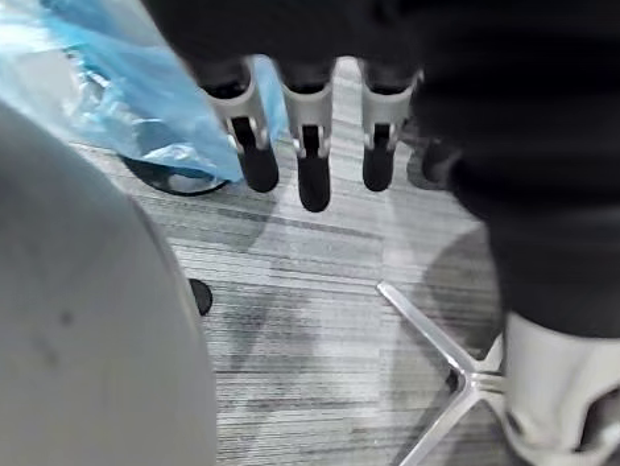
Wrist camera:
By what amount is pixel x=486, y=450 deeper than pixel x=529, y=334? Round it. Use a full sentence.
Pixel x=486, y=450 sits deeper in the scene than pixel x=529, y=334, by 23 in.
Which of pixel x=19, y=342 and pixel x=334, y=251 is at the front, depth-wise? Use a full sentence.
Of pixel x=19, y=342 and pixel x=334, y=251, the one in front from the camera's view is pixel x=19, y=342.
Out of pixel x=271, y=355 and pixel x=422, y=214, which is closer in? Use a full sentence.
Checking pixel x=271, y=355 against pixel x=422, y=214, the one with less depth is pixel x=271, y=355.
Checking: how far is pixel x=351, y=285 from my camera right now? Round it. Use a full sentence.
From the lens, pixel x=351, y=285 is about 25 in away.
